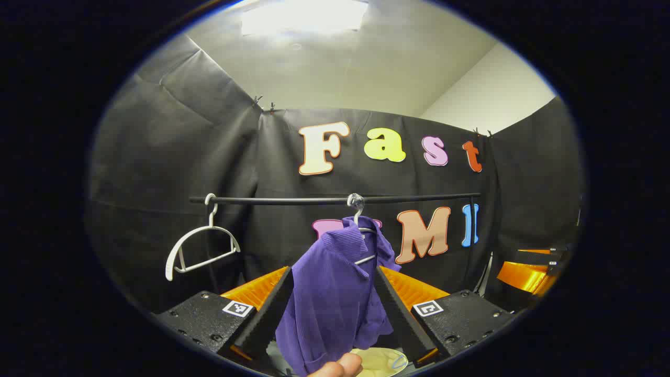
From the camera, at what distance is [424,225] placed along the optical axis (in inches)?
26.87

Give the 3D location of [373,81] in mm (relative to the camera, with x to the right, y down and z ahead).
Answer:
(416, -1293, 1377)

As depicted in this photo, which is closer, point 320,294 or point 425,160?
point 320,294

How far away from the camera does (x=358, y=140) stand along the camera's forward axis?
32.39 inches

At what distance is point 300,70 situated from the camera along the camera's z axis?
1.253 m

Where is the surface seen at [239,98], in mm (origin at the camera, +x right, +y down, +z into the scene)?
(-472, -518, 610)

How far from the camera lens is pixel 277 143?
81.1cm

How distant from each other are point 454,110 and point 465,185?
1.135 m

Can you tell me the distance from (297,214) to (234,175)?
333mm

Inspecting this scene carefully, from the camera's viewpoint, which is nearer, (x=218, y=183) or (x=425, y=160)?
(x=218, y=183)

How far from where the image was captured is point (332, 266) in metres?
0.259

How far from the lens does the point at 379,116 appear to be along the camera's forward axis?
0.882 metres

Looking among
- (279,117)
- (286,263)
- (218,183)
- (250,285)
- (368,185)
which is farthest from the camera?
(279,117)

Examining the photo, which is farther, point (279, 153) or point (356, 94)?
point (356, 94)

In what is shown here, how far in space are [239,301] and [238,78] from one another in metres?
2.149

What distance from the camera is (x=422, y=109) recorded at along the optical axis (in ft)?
5.529

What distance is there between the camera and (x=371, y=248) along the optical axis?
1.309 ft

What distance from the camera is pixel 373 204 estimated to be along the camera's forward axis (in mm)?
720

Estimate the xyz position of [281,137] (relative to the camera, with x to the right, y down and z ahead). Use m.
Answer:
(-0.285, -0.317, 0.825)

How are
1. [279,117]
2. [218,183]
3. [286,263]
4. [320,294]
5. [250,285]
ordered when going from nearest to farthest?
[250,285], [320,294], [218,183], [286,263], [279,117]

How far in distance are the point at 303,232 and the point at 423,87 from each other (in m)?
1.994

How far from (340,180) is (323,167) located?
0.349ft

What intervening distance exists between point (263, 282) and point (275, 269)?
0.650 metres
